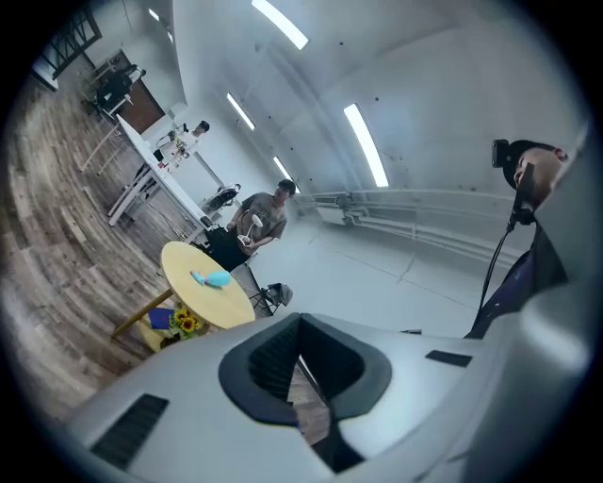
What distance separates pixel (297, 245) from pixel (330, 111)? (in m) 4.02
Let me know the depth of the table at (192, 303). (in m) 0.45
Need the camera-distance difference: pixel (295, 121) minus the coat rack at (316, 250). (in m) Coat rack not found
